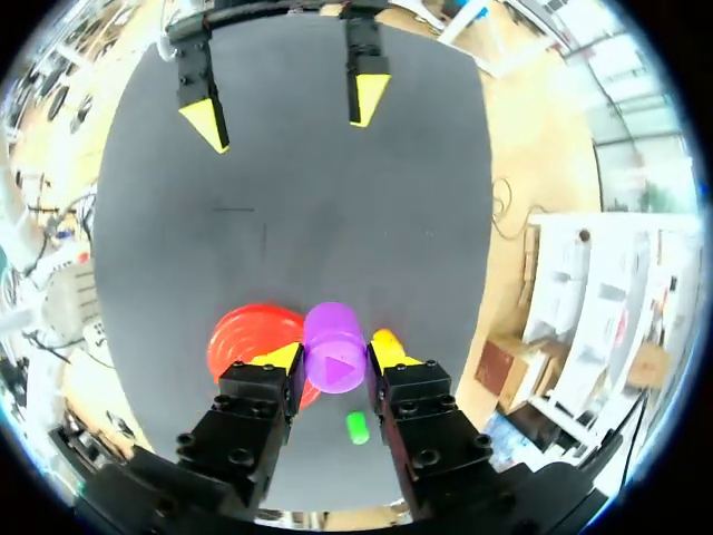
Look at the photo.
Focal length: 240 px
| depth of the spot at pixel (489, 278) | 118.5 cm |
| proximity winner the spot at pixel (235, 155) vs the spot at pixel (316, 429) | The spot at pixel (235, 155) |
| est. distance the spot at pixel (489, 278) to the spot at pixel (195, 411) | 144.1 cm |
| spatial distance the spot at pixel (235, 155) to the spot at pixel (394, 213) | 22.0 cm |
